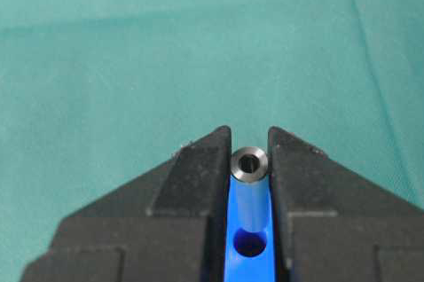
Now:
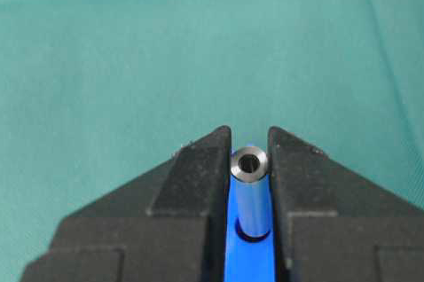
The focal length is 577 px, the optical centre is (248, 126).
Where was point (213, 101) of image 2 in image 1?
[212, 122]
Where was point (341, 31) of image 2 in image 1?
[334, 55]
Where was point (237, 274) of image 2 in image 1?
out of view
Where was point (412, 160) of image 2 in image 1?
[400, 178]
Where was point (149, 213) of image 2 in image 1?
on the gripper
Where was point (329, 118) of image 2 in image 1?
[322, 138]
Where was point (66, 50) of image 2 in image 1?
[74, 73]
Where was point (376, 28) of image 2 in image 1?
[366, 53]
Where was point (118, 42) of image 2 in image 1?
[123, 66]
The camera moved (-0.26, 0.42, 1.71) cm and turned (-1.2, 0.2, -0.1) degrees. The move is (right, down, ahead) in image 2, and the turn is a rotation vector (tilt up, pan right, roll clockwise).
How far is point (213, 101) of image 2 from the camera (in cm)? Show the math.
In image 1: (212, 122)
Lens distortion: small
Without the rotation = (212, 122) rotated by (1.2, -0.2, 0.1) degrees = (210, 110)
Parallax in y = 110 - 101 = 9 px, too small to triangulate
Depth by eye ≈ 29.0 cm
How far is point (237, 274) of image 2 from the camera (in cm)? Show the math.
In image 1: out of view, so can't triangulate
Depth by eye ≈ 20.5 cm
